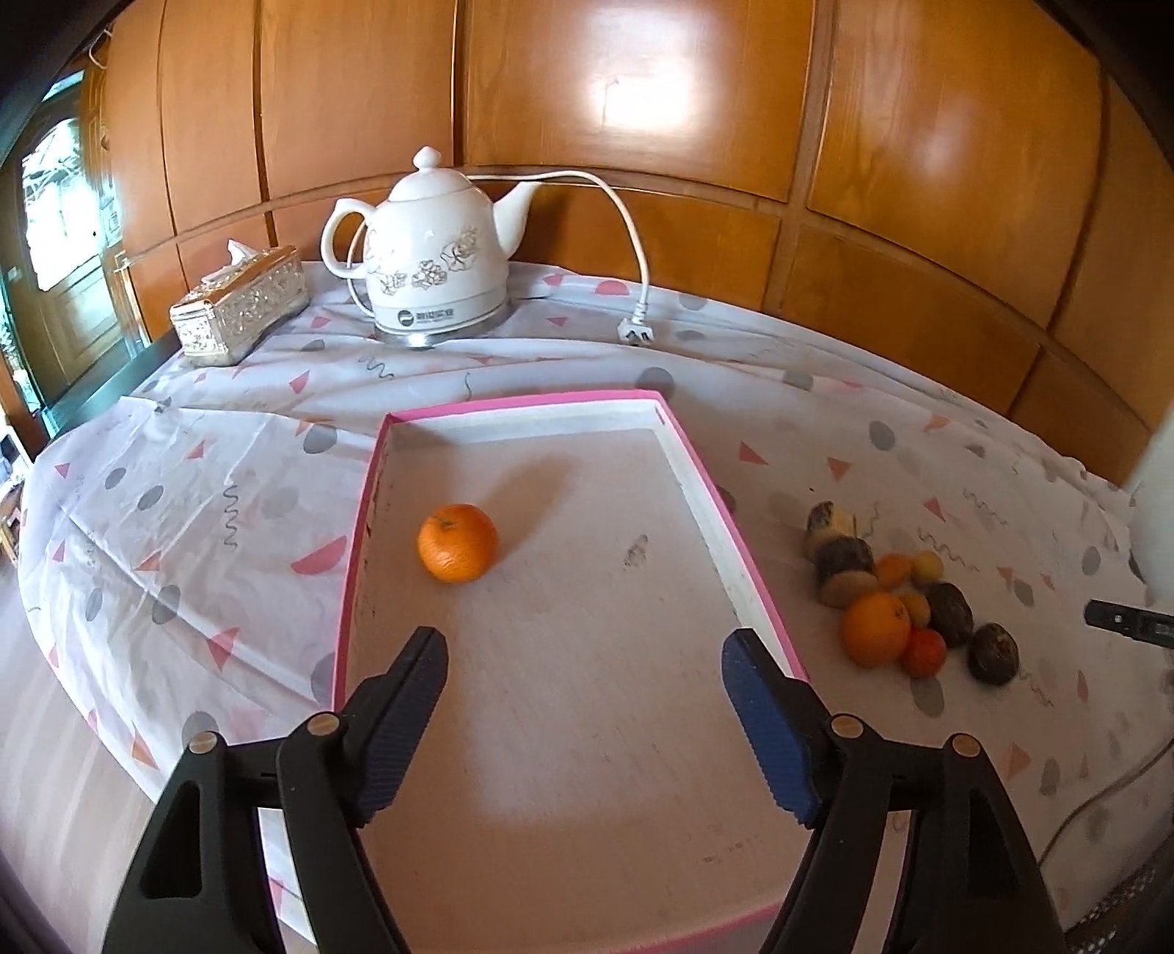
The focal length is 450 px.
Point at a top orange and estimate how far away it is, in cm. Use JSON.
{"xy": [458, 538], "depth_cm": 20.2}
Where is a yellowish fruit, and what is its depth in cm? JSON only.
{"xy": [927, 564], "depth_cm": 23.7}
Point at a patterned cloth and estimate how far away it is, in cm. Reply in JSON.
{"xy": [238, 627], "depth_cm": 19.1}
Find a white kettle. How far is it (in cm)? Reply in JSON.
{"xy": [438, 246], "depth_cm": 34.0}
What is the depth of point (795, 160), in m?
0.32
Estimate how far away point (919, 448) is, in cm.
34.4
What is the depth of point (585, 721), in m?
0.18
